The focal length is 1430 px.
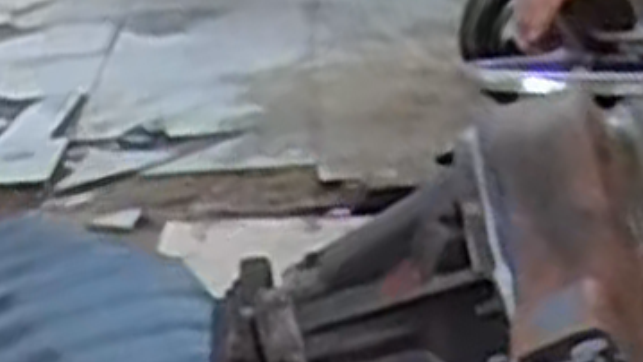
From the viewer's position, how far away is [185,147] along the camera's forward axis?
2137 mm

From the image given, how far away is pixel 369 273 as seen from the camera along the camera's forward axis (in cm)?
103.2

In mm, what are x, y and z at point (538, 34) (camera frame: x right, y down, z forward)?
(199, -134, 1330)

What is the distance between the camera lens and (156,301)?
1.379m

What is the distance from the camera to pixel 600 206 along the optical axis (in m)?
0.903

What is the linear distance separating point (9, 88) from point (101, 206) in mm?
574

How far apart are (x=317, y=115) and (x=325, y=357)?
3.723ft

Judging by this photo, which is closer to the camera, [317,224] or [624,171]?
[624,171]

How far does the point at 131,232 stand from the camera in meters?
1.895

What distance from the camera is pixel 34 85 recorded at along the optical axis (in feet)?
8.133

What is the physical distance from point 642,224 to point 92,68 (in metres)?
1.716

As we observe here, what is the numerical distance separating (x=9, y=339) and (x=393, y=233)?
17.76 inches

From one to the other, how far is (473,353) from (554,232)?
0.452ft

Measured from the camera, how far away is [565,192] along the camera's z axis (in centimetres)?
90.5

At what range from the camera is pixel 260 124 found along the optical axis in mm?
2224

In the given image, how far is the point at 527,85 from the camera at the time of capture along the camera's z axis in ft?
3.572

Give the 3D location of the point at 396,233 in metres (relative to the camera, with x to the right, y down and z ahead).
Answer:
(0.053, 0.037, 1.006)

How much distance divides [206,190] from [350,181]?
0.203 metres

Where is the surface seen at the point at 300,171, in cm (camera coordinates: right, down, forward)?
(-3.0, -1.4, 202.0)

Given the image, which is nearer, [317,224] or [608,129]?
[608,129]
